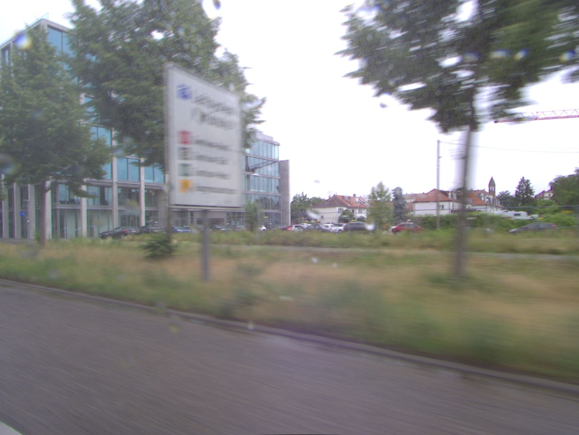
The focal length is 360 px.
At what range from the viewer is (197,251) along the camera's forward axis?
16.4m

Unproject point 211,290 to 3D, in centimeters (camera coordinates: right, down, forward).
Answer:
(-162, 146, 743)

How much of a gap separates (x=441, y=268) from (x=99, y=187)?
164ft

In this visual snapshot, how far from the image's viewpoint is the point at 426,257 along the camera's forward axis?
11115mm

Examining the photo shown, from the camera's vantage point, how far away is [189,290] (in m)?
7.31

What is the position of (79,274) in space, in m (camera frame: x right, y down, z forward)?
(-5.25, 1.38, 9.05)

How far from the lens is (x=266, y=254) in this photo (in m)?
13.8

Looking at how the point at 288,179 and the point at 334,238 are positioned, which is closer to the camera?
the point at 334,238

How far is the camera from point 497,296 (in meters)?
6.95

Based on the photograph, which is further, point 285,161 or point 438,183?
point 285,161

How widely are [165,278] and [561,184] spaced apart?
57.0m

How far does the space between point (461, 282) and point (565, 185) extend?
171 feet

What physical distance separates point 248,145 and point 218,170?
3.34 m

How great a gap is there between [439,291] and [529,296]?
1747mm

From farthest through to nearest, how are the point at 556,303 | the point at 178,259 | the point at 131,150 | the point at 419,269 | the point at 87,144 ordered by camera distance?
the point at 87,144 → the point at 178,259 → the point at 131,150 → the point at 419,269 → the point at 556,303

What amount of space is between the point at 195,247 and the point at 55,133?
328 inches

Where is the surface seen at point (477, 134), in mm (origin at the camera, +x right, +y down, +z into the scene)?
(4213, -1774, 7853)

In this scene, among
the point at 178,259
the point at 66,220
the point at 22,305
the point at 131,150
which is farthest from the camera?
the point at 66,220

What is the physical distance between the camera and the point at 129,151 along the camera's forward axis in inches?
464

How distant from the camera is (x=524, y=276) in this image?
911 cm

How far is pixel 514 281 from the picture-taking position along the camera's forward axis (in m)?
7.77

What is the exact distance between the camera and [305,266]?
1142 cm

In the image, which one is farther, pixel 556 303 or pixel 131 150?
pixel 131 150
